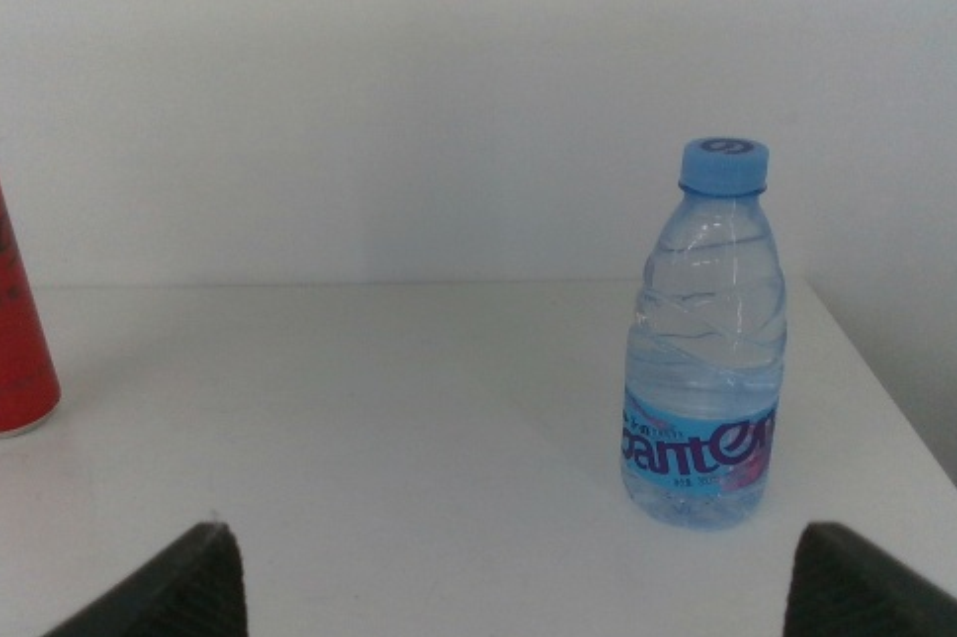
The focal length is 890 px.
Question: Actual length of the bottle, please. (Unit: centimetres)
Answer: 17 cm

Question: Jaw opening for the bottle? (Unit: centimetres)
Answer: 6 cm

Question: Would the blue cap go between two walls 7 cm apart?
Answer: yes

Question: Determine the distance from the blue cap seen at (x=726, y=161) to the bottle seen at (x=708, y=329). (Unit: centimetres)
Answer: 7 cm

